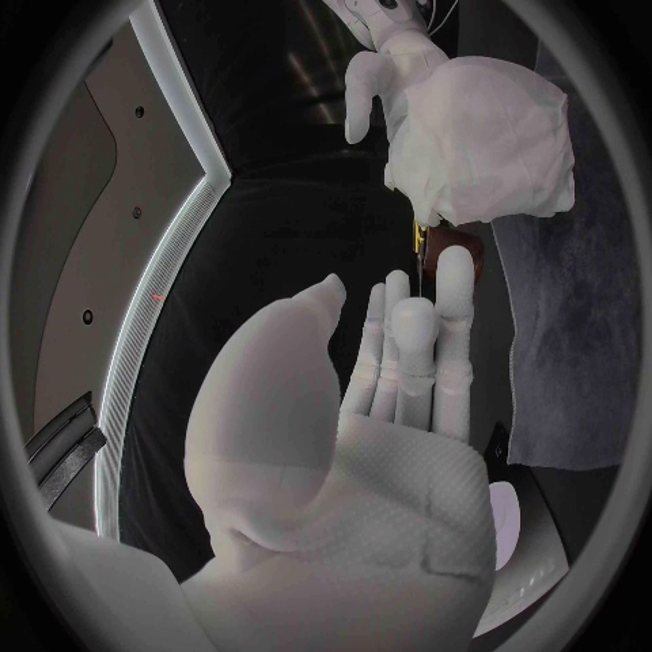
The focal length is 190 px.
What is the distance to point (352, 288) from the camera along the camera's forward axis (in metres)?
0.734

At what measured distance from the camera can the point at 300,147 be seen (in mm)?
975

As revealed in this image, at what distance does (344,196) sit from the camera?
90.2cm

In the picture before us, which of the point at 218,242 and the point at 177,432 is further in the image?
the point at 218,242

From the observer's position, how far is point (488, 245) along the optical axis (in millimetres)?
229

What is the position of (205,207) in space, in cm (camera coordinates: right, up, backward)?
(-91.9, 72.5, -110.0)

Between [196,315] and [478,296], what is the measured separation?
111.1 centimetres

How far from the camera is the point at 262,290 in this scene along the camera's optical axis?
2.622ft

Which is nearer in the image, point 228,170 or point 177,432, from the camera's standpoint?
point 177,432

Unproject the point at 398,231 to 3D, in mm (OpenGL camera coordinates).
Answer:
(330, 356, -776)

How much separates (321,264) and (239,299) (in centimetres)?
40.3

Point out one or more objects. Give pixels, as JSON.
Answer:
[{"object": "mask", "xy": [476, 128]}]

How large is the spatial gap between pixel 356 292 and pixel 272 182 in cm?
91.0

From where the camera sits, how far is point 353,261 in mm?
771

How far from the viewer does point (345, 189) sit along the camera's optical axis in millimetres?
915

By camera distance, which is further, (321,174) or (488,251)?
(321,174)

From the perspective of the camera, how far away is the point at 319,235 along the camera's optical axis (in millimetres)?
846

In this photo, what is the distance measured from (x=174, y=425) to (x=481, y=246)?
1.182 meters
